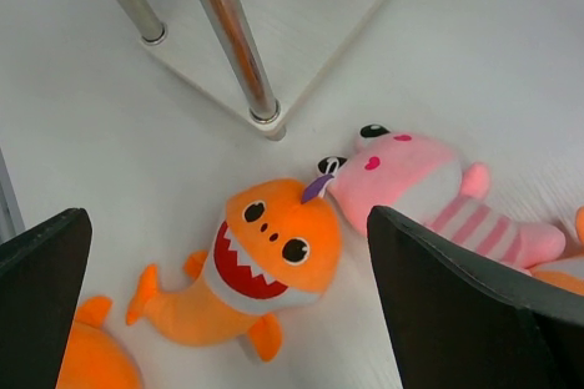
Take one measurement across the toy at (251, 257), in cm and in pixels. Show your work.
Real size ≈ 18.5 cm
Opposite edges: (186, 344), (305, 187)
Size in the image = √((305 - 186)² + (344 - 187)²) = 197 px
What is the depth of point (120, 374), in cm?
46.5
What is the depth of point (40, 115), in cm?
62.0
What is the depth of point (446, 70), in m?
0.51
